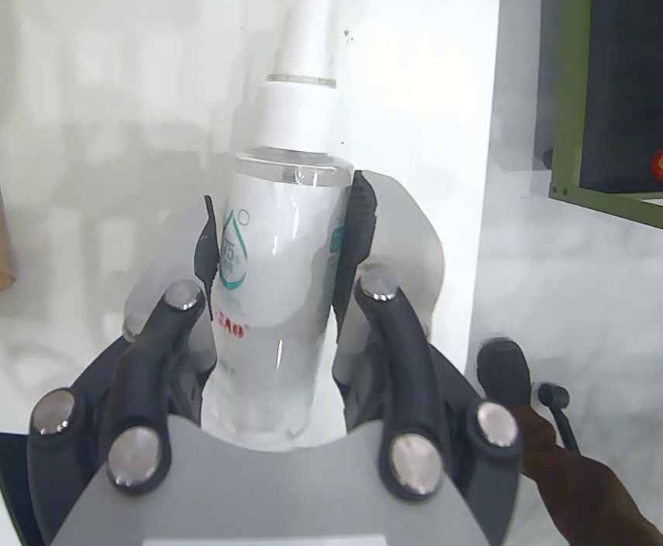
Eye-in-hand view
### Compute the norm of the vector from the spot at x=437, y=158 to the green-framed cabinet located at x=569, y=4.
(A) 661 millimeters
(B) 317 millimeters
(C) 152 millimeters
A

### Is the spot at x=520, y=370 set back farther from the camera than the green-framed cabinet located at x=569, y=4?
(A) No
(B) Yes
B

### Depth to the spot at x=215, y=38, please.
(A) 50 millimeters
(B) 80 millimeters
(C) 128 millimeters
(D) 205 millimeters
C

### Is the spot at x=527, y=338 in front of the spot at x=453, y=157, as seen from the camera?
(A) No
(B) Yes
A

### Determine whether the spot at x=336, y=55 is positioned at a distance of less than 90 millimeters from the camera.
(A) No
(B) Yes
A

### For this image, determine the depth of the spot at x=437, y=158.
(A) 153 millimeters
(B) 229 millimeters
A

